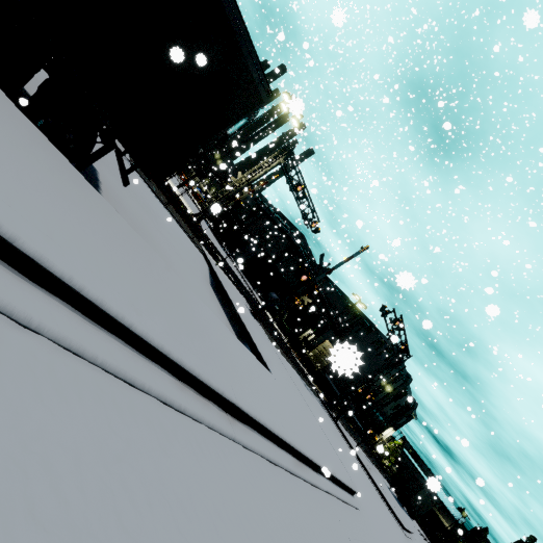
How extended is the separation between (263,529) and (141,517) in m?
2.17

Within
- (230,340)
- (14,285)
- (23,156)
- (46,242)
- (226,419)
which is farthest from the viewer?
(230,340)

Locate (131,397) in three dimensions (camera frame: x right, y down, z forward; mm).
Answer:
(-1272, 1136, 2972)

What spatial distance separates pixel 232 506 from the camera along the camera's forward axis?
11.6ft

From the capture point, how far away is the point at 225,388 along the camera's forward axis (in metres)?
4.74

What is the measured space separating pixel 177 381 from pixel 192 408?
1.17ft

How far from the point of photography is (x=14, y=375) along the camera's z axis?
6.37 feet

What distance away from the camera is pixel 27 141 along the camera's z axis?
11.7ft

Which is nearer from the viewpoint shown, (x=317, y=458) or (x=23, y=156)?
(x=23, y=156)

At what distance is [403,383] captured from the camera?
7271cm

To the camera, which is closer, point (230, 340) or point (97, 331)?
point (97, 331)

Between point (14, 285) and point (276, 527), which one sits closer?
point (14, 285)

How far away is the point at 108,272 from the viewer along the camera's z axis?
347cm

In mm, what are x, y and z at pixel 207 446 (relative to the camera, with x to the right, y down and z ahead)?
(-739, 1980, 3809)

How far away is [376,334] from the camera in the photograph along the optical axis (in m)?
69.2

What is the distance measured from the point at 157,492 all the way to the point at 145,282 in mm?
2573

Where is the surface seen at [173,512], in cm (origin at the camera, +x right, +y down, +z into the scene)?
(-76, 183, 256)

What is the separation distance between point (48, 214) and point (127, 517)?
2.55 meters

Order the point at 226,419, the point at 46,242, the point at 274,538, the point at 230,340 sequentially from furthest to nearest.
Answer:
the point at 230,340, the point at 226,419, the point at 274,538, the point at 46,242

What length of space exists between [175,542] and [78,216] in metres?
3.22

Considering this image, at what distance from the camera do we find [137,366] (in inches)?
128

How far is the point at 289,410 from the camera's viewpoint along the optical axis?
9.22 metres

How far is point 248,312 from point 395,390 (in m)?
66.0
